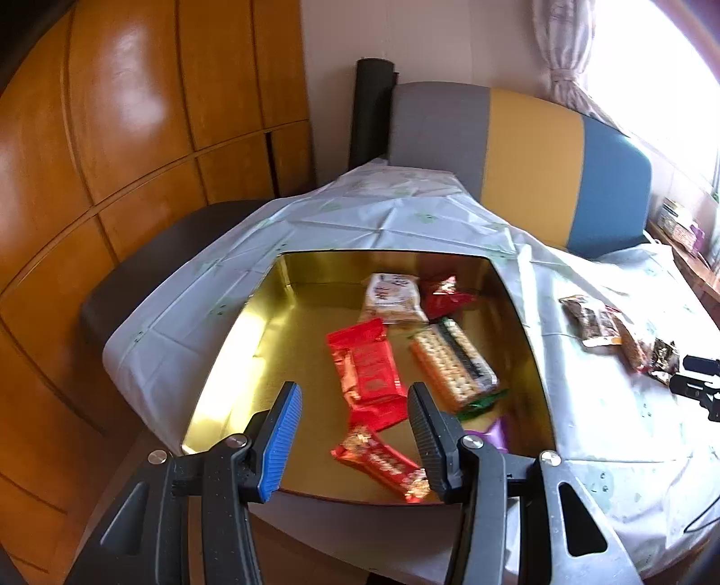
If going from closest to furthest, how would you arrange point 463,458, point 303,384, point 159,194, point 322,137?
point 463,458, point 303,384, point 159,194, point 322,137

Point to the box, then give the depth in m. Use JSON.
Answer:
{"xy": [252, 341], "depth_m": 0.292}

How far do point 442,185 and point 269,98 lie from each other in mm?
859

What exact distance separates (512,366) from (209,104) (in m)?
1.080

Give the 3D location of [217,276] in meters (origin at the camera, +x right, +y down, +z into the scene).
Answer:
(-0.228, -0.063, 0.420)

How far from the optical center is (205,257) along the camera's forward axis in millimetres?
472

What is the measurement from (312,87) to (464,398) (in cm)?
154.9

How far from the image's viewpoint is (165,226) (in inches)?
26.76

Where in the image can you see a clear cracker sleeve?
[455, 365]

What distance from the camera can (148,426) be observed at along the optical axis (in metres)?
0.244

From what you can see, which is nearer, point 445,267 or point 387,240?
point 445,267

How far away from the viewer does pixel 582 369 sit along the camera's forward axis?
0.239 m

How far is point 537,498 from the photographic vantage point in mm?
51

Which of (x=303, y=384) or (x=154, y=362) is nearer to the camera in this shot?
(x=303, y=384)

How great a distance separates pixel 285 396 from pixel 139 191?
0.821 m

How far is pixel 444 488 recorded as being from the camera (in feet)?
0.204

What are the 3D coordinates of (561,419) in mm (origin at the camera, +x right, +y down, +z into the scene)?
(207, 105, 204)

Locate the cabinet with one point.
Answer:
(112, 134)

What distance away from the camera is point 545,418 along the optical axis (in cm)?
16.4

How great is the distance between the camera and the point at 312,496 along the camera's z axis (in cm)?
13.9
